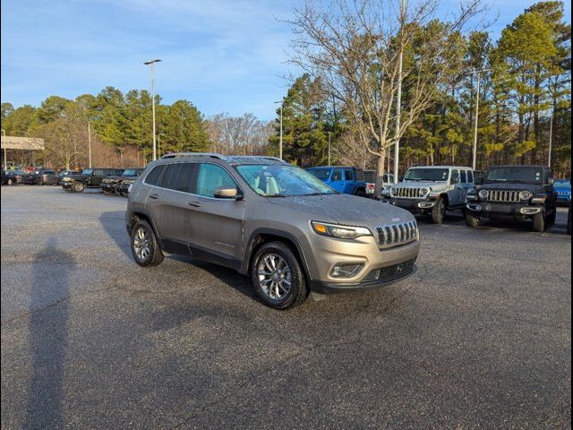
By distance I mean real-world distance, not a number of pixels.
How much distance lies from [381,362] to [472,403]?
30.4 inches

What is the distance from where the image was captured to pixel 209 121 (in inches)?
2928

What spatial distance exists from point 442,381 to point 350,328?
3.81 ft

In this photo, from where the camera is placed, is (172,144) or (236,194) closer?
(236,194)

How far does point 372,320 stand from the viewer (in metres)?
4.48

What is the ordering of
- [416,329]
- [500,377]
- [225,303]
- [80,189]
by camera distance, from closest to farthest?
[500,377]
[416,329]
[225,303]
[80,189]

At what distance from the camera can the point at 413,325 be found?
4336 millimetres

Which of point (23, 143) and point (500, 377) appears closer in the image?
point (500, 377)

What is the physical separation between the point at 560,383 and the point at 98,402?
3.34 metres

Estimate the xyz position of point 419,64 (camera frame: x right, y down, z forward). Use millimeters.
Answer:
(5111, -5799, 16438)

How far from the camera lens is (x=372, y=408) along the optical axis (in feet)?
9.45

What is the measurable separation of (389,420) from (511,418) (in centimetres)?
79

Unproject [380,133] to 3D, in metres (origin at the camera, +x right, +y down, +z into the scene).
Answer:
(3.77, -3.27, 17.05)

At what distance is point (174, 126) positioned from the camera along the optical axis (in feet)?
219

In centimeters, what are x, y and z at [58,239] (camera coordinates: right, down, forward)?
(-516, 56, 968)

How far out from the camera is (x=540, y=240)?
9781mm

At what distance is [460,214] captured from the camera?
16.6 metres

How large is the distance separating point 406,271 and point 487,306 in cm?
102

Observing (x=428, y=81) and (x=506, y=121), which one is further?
(x=506, y=121)

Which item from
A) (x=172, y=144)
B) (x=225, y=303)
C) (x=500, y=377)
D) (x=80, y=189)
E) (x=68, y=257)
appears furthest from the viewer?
(x=172, y=144)

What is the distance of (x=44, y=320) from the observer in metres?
4.23

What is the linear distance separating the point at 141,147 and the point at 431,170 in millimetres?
63590

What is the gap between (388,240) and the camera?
459 cm
